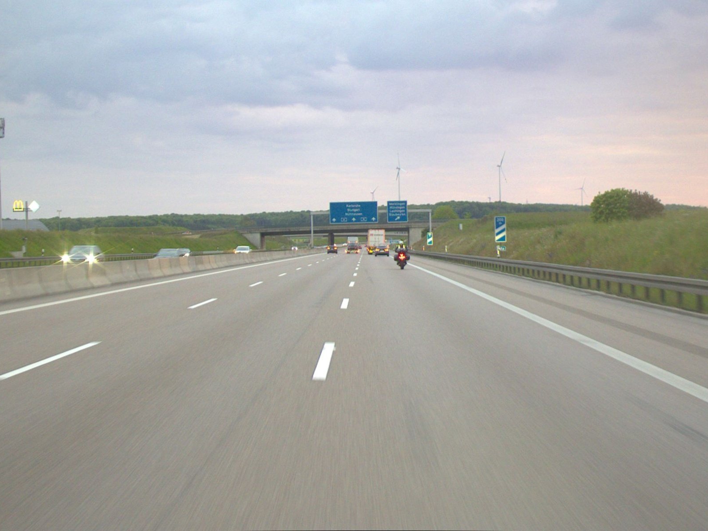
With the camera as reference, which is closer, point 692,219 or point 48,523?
point 48,523

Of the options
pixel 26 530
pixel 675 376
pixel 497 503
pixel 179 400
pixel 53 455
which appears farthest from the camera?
pixel 675 376

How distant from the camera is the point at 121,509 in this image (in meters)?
8.41

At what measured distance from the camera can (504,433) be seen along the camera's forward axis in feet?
38.5

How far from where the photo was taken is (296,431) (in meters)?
11.8

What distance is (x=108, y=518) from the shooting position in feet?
26.8

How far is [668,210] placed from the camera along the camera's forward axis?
205 feet

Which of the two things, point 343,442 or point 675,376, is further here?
point 675,376

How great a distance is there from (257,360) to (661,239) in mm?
38292

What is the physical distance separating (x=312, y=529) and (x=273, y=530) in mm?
220

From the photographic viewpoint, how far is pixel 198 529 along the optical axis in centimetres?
786

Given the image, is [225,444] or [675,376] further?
[675,376]

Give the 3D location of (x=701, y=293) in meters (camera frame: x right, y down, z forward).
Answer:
(8.23, 0.66, 35.86)

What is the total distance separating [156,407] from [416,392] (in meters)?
2.73

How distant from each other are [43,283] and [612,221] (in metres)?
41.7

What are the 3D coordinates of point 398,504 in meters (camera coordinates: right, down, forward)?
(0.25, 1.35, 8.62)

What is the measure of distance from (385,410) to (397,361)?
5.37 metres

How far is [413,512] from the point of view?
327 inches

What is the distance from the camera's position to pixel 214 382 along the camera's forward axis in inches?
620

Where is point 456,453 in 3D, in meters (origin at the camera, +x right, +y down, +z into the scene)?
(0.72, 1.31, 10.66)

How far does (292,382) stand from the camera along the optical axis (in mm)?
15807

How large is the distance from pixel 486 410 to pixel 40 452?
4.22 metres

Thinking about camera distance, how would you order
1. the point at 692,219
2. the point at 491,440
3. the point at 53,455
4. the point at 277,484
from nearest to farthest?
1. the point at 277,484
2. the point at 53,455
3. the point at 491,440
4. the point at 692,219
